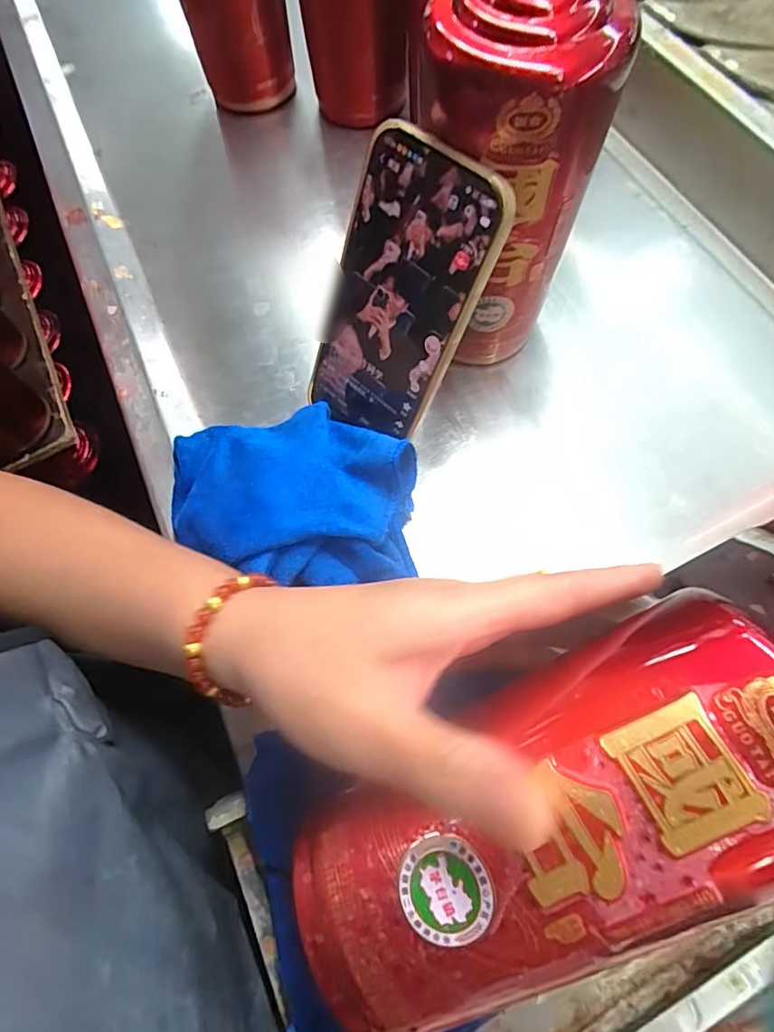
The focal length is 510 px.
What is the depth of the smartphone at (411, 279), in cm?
25.8
